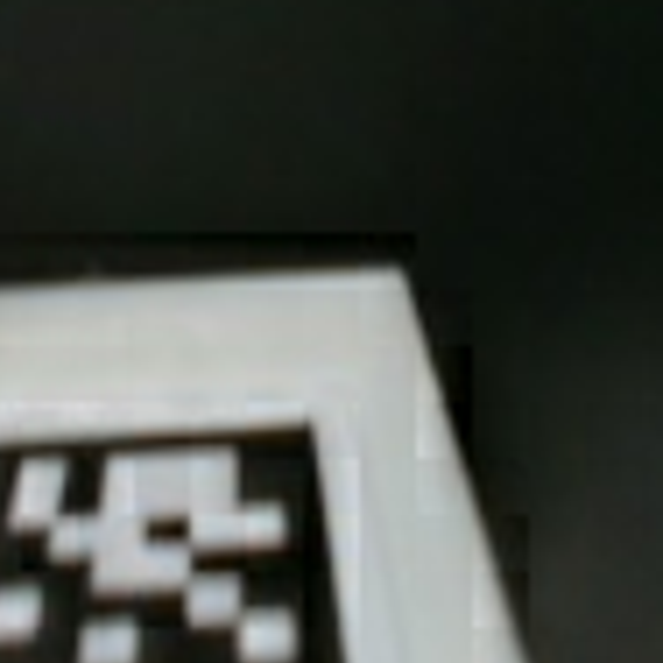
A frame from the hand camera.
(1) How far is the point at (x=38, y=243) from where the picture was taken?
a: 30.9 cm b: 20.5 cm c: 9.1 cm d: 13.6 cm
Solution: c
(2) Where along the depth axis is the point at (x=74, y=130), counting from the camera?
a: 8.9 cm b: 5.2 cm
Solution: a
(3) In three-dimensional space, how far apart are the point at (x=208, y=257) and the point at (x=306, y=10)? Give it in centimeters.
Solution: 1.4 cm
